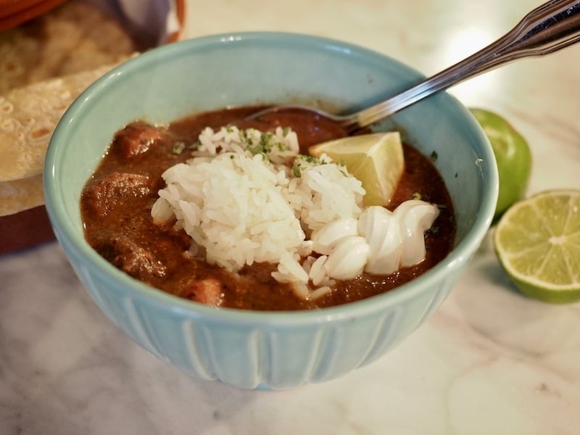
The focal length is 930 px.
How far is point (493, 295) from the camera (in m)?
0.37
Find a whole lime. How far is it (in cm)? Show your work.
Position in the image: (506, 157)
Endpoints: (493, 112), (518, 199)
Size in the image = √((518 - 493)² + (199 - 112)²) = 91 px
Actual size ≈ 3.8 cm
Depth = focal length · actual size / size in the image = 930 · 3.8 / 91 = 38.8 cm
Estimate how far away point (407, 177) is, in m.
0.36
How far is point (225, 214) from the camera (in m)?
0.32
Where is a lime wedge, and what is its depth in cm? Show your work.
Position in the image: (368, 162)
Endpoints: (317, 143), (399, 178)
Size in the image = √((399 - 317)² + (178 - 143)²) = 89 px
Actual size ≈ 3.4 cm
Depth = focal length · actual size / size in the image = 930 · 3.4 / 89 = 35.5 cm
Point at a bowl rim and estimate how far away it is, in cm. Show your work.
Position in the image: (243, 314)
Endpoints: (47, 169), (486, 230)
Size in the image = √((486 - 47)² + (230 - 169)²) = 443 px
Actual size ≈ 13.8 cm
Depth = focal length · actual size / size in the image = 930 · 13.8 / 443 = 29.0 cm
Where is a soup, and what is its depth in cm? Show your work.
Position in the image: (170, 241)
Endpoints: (80, 206), (452, 235)
Size in the image = √((452 - 80)² + (235 - 206)²) = 373 px
Actual size ≈ 13.4 cm
Depth = focal length · actual size / size in the image = 930 · 13.4 / 373 = 33.4 cm
